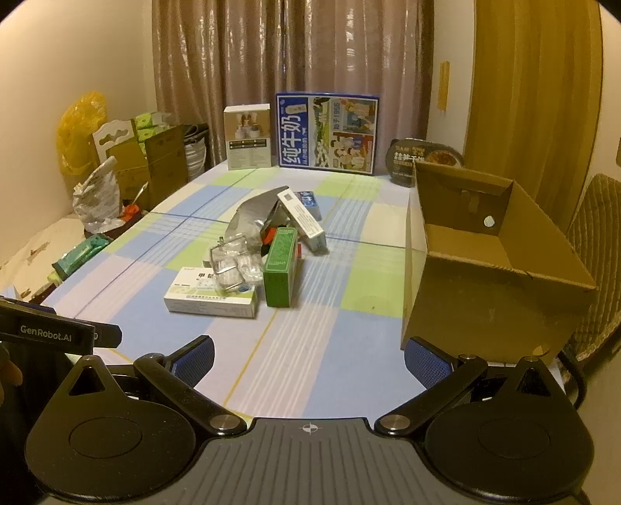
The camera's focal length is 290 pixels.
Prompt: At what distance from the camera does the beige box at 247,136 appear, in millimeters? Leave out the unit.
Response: 752

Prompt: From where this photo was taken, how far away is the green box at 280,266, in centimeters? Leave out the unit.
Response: 34.6

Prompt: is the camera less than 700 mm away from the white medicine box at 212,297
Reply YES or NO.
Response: YES.

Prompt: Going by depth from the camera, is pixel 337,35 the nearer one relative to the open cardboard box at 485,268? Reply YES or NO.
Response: NO.

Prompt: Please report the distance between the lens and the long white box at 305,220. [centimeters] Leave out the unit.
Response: 46.7

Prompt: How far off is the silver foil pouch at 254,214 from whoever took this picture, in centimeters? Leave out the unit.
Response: 48.0

